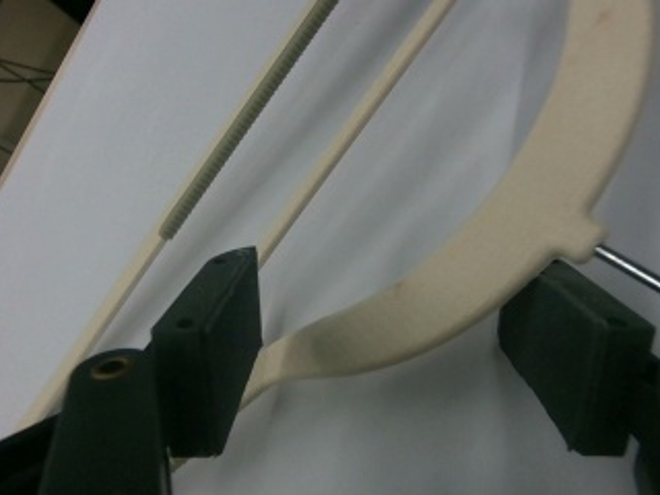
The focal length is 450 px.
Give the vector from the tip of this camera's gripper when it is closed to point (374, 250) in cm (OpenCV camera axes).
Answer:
(0.0, -0.6, 3.0)

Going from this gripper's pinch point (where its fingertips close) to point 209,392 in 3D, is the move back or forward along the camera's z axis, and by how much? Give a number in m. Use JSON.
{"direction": "back", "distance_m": 0.040}

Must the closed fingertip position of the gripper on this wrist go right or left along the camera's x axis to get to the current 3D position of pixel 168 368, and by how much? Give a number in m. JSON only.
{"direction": "left", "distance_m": 0.040}

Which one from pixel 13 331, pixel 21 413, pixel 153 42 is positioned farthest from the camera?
pixel 153 42

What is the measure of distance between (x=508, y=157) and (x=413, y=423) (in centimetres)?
8.0

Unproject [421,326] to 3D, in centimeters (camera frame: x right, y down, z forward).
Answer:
(1.8, 1.5, 8.6)

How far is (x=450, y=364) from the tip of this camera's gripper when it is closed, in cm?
2.9

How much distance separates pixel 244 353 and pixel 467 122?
102 mm

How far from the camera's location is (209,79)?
0.807 ft

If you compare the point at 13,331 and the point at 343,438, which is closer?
the point at 343,438

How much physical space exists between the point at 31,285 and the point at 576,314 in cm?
28.8

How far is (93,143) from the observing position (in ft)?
0.969

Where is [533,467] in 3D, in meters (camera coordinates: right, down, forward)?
(0.045, 0.049, 0.097)

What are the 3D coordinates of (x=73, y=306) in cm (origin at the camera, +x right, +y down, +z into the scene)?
(-13.0, 3.0, 23.0)

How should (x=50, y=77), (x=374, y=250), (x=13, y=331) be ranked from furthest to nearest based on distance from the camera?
(x=50, y=77), (x=13, y=331), (x=374, y=250)

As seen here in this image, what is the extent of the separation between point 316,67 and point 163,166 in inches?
3.81

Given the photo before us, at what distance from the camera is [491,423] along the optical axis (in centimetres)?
10.5

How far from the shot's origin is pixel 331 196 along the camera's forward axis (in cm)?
16.3

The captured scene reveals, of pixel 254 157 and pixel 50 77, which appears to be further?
pixel 50 77

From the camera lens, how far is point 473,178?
0.439ft

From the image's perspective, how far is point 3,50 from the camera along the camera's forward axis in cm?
128.5

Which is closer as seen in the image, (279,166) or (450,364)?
(450,364)

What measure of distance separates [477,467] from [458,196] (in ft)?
0.242

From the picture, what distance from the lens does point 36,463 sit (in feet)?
0.220

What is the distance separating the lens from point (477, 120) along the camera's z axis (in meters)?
0.141

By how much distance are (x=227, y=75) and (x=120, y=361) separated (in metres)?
0.201

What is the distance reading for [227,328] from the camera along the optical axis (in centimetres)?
8.2
